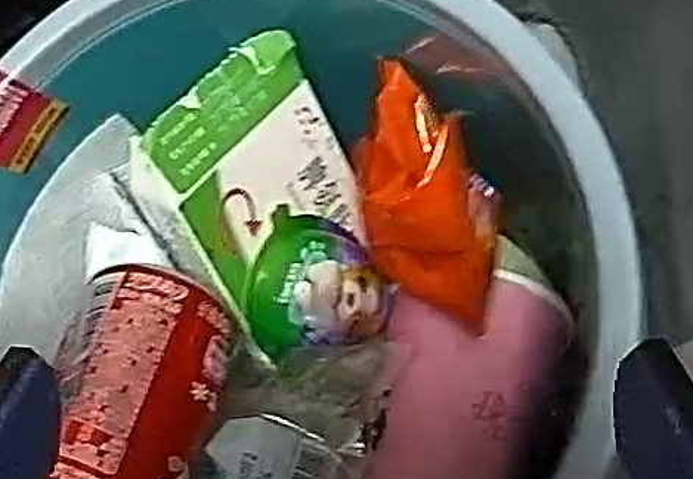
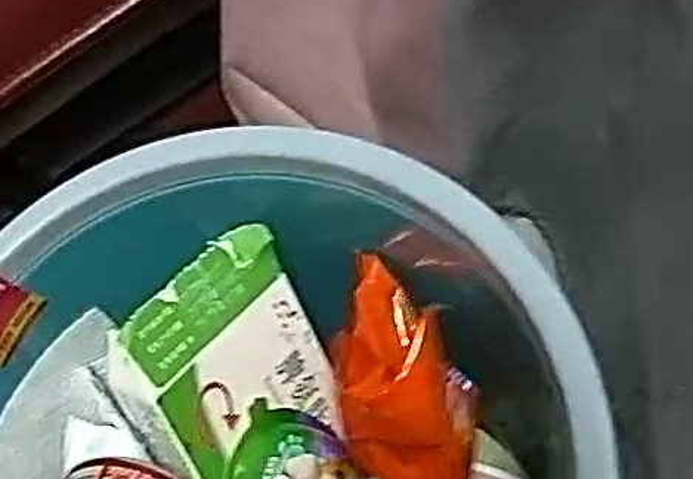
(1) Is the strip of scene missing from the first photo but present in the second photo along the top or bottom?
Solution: Top
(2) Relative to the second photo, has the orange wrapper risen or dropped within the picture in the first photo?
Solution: Risen
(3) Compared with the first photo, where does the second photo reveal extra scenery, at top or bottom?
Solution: Top
